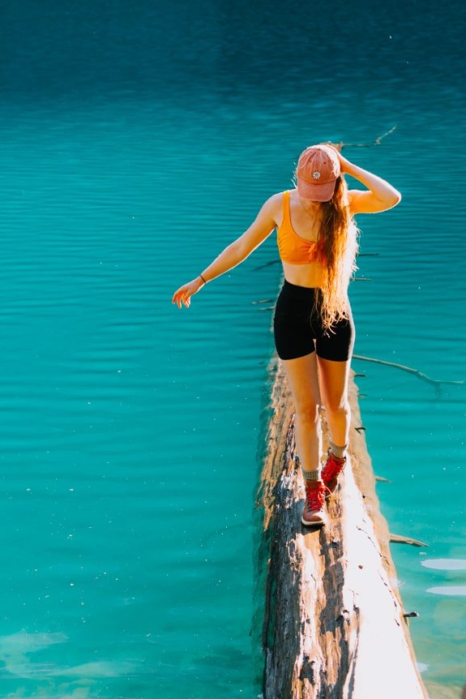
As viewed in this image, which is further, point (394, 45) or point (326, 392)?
point (394, 45)

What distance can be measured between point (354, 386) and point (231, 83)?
826 inches

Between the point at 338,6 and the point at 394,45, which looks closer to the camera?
the point at 394,45

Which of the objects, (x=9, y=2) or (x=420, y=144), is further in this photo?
(x=9, y=2)

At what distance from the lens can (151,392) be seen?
9.85 m

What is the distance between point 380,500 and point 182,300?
2.46m

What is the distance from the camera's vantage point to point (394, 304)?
11.8m

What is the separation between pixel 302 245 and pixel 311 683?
1.89 metres

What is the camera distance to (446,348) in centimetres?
1046

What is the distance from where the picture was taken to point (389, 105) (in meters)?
24.9

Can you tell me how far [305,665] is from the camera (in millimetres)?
4762

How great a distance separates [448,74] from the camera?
29337 millimetres

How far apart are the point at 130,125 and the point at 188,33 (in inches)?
658

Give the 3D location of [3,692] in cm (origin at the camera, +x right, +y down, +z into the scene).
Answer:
(-107, 160, 602)

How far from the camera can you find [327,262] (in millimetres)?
5484

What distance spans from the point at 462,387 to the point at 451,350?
0.83m

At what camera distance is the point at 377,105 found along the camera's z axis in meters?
24.8

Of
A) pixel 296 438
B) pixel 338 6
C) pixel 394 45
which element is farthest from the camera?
pixel 338 6

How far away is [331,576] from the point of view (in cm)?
529

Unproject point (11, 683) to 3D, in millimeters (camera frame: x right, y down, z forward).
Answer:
(-1049, 1581, 6116)

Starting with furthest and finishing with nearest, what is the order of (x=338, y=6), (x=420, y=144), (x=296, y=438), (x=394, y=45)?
(x=338, y=6), (x=394, y=45), (x=420, y=144), (x=296, y=438)

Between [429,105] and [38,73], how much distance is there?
11016mm

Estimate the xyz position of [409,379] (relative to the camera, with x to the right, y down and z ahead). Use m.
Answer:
(1.40, 0.24, 9.87)
